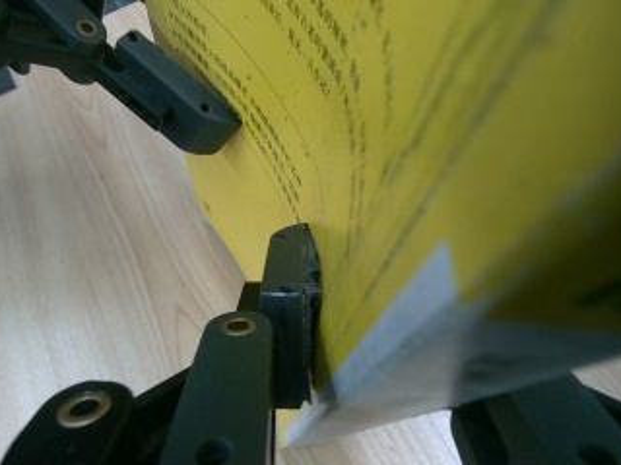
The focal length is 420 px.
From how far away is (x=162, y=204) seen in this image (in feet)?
0.893

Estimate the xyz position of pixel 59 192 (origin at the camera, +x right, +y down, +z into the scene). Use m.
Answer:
(-0.172, -0.027, 0.286)

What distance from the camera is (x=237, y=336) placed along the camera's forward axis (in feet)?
0.228

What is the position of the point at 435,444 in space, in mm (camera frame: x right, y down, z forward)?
(58, 99, 195)

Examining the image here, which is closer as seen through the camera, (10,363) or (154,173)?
(10,363)

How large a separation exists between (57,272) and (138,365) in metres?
0.085

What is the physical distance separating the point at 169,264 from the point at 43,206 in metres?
0.107

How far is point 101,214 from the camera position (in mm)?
274

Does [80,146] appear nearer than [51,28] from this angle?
No

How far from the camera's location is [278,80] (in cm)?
10.9

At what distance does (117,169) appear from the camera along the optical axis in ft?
0.948

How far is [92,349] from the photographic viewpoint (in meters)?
0.235

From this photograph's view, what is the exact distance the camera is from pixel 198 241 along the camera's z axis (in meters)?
0.257

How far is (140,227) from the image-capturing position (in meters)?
0.266

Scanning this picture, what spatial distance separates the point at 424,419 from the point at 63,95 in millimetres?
339

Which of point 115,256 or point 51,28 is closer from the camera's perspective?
point 51,28

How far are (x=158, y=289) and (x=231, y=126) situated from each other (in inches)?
5.60
